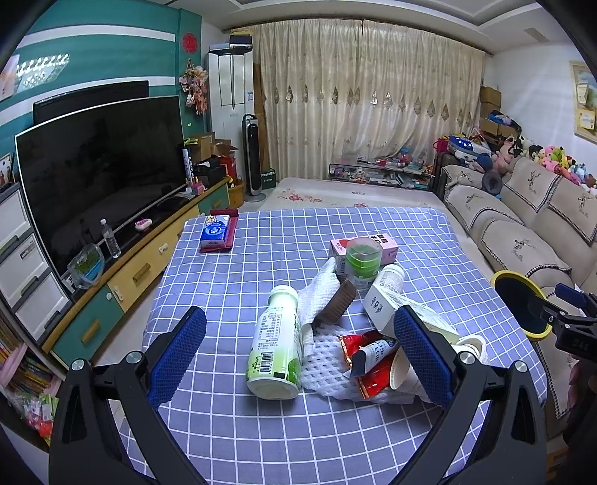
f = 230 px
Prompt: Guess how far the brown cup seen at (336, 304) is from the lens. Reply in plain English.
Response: Somewhere near 26.8 centimeters.

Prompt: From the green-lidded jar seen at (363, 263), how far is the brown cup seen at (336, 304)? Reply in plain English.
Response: Roughly 9.3 centimeters.

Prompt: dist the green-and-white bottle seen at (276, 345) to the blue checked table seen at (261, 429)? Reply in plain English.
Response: approx 10.2 centimeters

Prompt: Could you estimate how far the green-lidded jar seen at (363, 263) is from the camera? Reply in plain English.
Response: Estimated at 33.2 centimeters.

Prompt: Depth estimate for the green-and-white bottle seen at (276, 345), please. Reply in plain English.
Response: That's 22.4 centimeters.

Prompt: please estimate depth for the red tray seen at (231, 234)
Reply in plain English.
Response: It's 49.6 centimeters away.

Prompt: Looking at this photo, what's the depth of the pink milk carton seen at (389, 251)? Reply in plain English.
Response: Looks like 40.6 centimeters.

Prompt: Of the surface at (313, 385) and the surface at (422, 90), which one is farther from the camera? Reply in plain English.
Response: The more distant is the surface at (422, 90).

